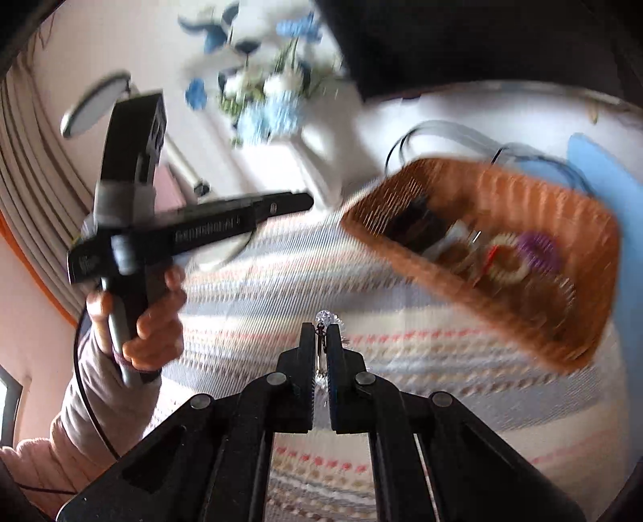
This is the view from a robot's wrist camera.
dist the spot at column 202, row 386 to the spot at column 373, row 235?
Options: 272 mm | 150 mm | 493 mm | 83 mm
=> 272 mm
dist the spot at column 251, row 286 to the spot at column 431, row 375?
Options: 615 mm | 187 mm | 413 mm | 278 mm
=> 278 mm
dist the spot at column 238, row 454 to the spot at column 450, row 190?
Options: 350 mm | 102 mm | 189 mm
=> 350 mm
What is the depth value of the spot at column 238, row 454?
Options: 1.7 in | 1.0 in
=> 1.7 in
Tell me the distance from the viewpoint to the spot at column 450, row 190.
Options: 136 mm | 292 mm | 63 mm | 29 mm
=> 292 mm
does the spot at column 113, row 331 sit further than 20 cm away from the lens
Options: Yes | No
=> No
